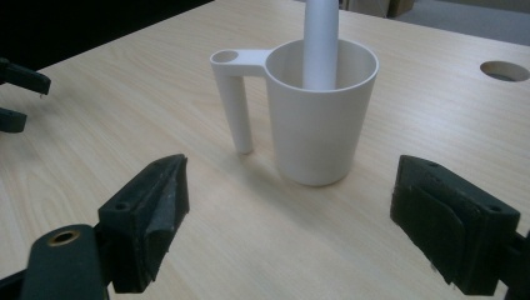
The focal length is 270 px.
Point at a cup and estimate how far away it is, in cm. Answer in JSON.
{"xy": [316, 116], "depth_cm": 17.0}
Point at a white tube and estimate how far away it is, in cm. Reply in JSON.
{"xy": [320, 28], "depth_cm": 18.3}
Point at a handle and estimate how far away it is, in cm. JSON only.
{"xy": [236, 64], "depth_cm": 18.4}
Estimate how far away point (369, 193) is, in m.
0.222
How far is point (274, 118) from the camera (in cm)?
19.5
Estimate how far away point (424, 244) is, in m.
0.082
